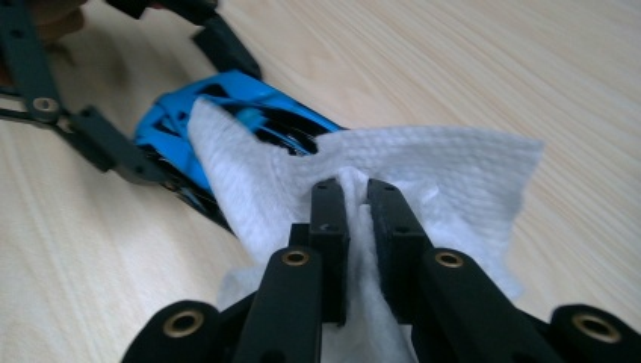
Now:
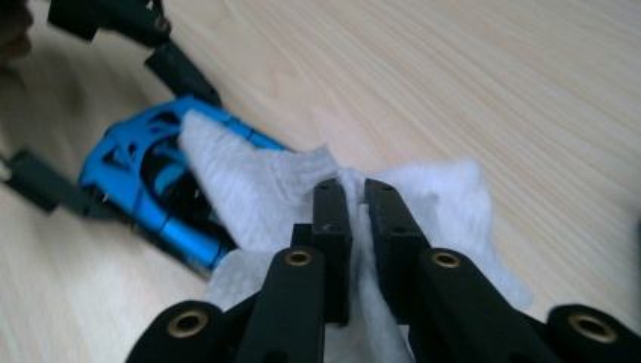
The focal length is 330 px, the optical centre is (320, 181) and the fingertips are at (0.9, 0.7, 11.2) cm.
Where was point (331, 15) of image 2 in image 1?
[364, 6]
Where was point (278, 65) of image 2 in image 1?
[314, 50]
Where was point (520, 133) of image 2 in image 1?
[552, 119]
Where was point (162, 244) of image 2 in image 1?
[206, 208]
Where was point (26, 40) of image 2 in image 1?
[80, 14]
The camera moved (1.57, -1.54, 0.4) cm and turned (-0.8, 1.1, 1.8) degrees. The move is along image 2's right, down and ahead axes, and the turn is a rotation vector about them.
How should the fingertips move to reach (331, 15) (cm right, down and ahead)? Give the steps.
Match in image 1: (364, 6)
Lens distortion: small
Corrected for the turn = (364, 6) rotated by (0.8, -1.1, -1.8) degrees = (352, -1)
Parallax in x = 352 − 331 = 21 px
Pixels from centre = 352 − 320 = 32 px
Depth = (focal length × move right − pixels from centre × move ahead) / parallax = (330 × 1.57 − 32 × 0.4) / 21 = (518.1 − 12.8) / 21 = 505.3 / 21 = 24.1 cm
Right of the camera = (x − centre x) × depth / focal length = (331 − 320) × 24.1 / 330 = 0.8 cm
Down from the camera = (y − centre y) × depth / focal length = (15 − 181) × 24.1 / 330 = -12.1 cm
Offset = (right, down, depth) − fingertips = (0.8, -12.1, 24.1) − (0.9, 0.7, 11.2) = (-0.1, -12.8, 12.9) cm
Between the fingers? no
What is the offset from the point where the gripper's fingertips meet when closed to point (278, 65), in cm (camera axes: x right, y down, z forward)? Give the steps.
Match in image 1: (314, 50)
Lens distortion: small
Corrected for the turn = (314, 50) rotated by (0.8, -1.1, -1.8) degrees = (303, 45)
Parallax in x = 303 − 278 = 25 px
Pixels from centre = 303 − 320 = -17 px
Depth = (focal length × move right − pixels from centre × move ahead) / parallax = (330 × 1.57 − (-17) × 0.4) / 25 = (518.1 − (-6.8)) / 25 = 524.9 / 25 = 21.0 cm
Right of the camera = (x − centre x) × depth / focal length = (278 − 320) × 21.0 / 330 = -2.7 cm
Down from the camera = (y − centre y) × depth / focal length = (65 − 181) × 21.0 / 330 = -7.4 cm
Offset = (right, down, depth) − fingertips = (-2.7, -7.4, 21.0) − (0.9, 0.7, 11.2) = (-3.6, -8.1, 9.8) cm
Between the fingers? no
